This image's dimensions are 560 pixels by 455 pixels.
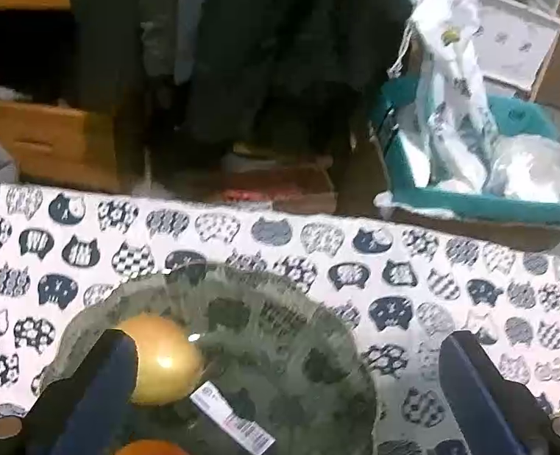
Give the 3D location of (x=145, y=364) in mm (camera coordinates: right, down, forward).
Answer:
(-94, 96, 297)

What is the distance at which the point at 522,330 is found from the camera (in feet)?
1.395

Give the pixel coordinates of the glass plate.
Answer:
[333,438]

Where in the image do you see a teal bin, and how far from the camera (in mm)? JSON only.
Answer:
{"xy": [480, 188], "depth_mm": 636}

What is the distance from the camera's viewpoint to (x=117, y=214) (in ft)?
1.396

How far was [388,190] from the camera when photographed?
0.617 metres

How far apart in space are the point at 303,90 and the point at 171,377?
0.496m

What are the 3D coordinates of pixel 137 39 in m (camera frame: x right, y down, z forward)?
(-0.198, -0.259, 0.565)

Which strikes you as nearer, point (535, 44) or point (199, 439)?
point (199, 439)

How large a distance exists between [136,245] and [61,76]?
58.0 centimetres

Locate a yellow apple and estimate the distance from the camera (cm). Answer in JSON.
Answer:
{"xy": [168, 368], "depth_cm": 30.2}

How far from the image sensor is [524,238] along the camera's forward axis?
0.646m

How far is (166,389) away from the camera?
0.299 meters

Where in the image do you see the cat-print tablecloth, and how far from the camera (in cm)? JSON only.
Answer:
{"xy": [436, 283], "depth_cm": 43.2}

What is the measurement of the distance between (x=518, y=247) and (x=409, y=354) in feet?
1.345

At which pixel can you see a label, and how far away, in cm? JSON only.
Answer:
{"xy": [232, 416], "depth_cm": 33.7}

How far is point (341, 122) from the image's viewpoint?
75.0cm

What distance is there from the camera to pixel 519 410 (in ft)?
0.256

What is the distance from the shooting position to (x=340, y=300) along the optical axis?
41.3 centimetres

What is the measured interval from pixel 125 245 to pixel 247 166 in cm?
51.1

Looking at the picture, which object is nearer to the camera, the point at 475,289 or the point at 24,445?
the point at 24,445

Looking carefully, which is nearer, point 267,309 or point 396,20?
point 267,309
